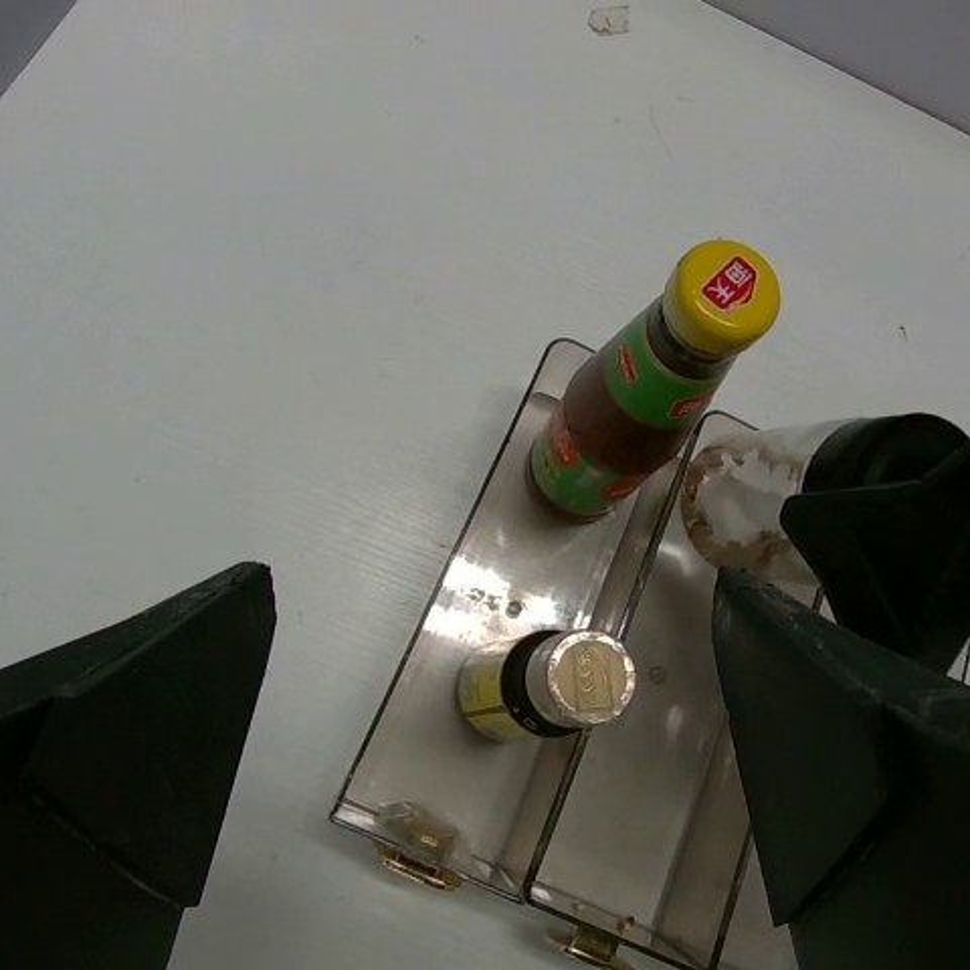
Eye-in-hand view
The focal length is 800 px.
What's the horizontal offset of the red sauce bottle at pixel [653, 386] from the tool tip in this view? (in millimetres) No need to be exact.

right 50 mm

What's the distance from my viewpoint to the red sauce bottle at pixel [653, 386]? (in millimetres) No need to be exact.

~266 mm

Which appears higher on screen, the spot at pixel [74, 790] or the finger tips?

the finger tips

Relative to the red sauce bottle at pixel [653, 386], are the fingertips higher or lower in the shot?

lower

